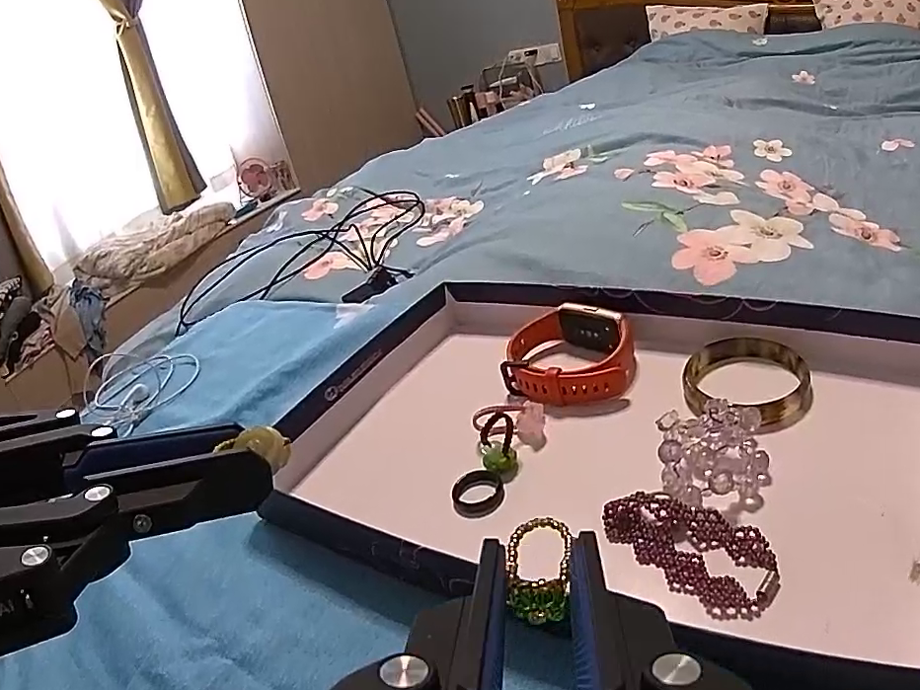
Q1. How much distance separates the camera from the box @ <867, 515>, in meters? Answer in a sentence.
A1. The distance from the camera to the box @ <867, 515> is 0.203 m.

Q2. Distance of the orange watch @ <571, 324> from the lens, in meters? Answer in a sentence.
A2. The camera sees the orange watch @ <571, 324> at a depth of 0.332 m.

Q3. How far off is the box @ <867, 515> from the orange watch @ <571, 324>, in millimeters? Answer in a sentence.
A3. Between the orange watch @ <571, 324> and the box @ <867, 515>, the distance is 188 mm.

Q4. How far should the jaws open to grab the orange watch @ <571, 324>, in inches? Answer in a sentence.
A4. From the image, the width of the orange watch @ <571, 324> is estimated at 2.7 in.

